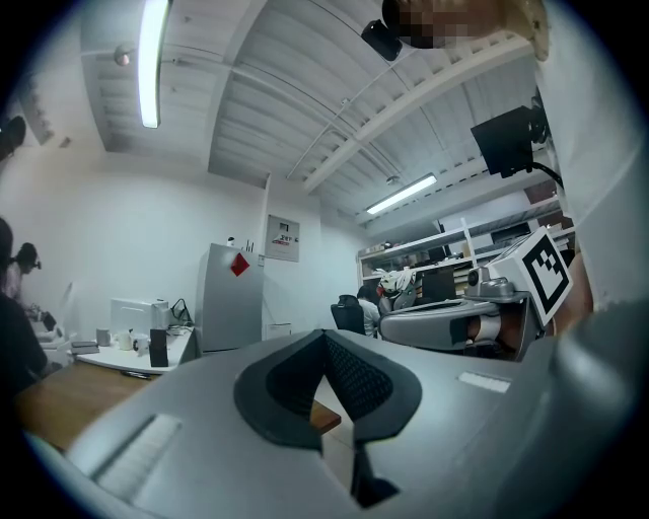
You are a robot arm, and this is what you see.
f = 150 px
**Question:** Locate a grey fridge with one point.
**Answer:** (230, 293)

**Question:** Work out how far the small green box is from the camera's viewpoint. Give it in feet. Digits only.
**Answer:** small green box not found

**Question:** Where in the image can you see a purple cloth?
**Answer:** no purple cloth in this image

